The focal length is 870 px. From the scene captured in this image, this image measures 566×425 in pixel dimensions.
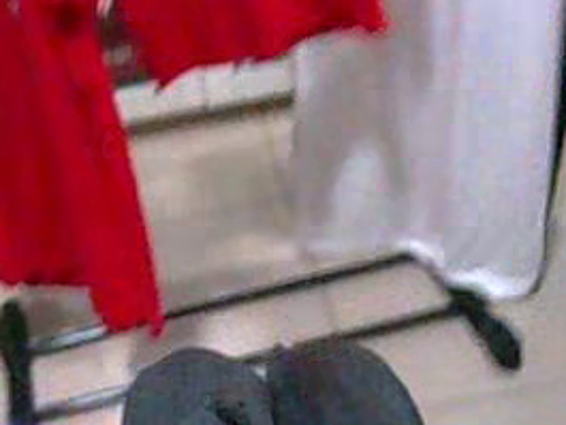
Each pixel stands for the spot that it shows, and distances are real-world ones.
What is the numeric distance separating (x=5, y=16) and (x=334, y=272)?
21.88 inches

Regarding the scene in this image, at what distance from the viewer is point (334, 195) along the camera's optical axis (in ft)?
3.758

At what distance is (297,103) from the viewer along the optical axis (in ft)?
3.541

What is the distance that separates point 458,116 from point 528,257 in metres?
0.203

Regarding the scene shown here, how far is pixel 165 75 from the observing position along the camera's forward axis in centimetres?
96.4

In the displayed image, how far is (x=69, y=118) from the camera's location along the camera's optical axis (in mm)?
856

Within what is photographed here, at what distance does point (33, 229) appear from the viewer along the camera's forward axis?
3.341 ft

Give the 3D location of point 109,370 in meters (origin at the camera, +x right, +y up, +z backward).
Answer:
(-0.234, -0.213, -1.127)

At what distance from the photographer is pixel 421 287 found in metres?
1.169

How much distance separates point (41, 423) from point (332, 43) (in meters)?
0.590

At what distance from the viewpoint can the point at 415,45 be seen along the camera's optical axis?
3.308ft

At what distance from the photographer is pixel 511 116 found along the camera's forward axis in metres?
0.998

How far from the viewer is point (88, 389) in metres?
1.103

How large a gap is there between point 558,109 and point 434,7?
19.9 cm

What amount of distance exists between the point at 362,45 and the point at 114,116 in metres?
0.319

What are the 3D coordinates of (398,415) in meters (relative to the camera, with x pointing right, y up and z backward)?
(0.010, -0.018, -0.075)

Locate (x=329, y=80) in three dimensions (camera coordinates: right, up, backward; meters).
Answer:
(0.053, 0.154, -1.055)

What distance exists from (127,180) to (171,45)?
16.8 centimetres
